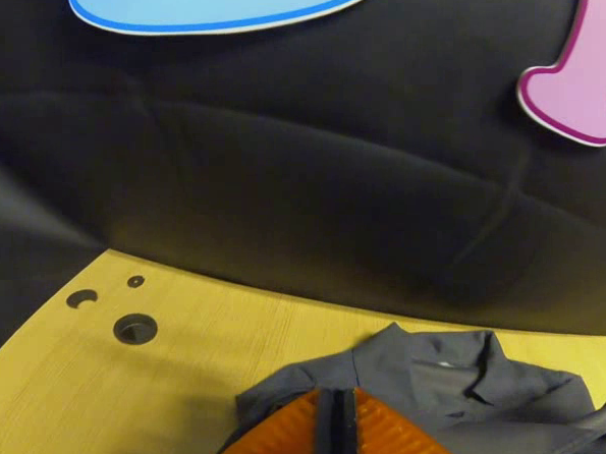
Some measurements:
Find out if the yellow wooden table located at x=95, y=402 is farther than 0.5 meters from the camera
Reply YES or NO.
NO.
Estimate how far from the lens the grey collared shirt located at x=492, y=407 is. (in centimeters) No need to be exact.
27 centimeters from the camera.
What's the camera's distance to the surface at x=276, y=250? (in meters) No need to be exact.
It's 0.35 meters away.
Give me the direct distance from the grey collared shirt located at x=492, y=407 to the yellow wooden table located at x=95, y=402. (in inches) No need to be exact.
17 inches
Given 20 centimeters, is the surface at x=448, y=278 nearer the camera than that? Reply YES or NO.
NO.
